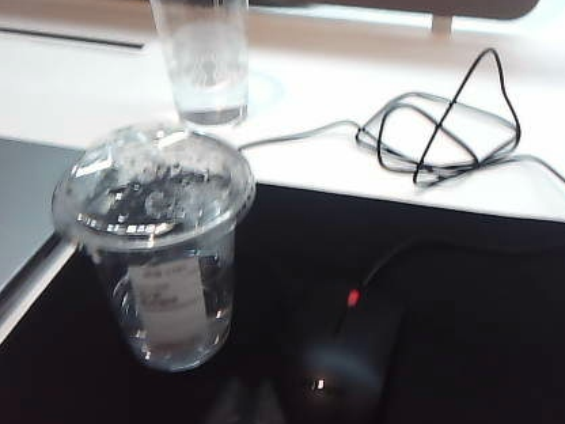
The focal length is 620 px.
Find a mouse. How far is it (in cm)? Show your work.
Pixel: (332, 386)
Endpoints: (289, 356), (386, 378)
Apparent size = sqrt((386 - 289)^2 + (378 - 356)^2) = 99 px
Real size ≈ 5.0 cm
Depth = focal length * real size / apparent size = 620 * 5.0 / 99 = 31.3 cm
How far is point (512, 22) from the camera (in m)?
0.750
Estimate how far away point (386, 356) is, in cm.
32.4
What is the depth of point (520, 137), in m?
0.538
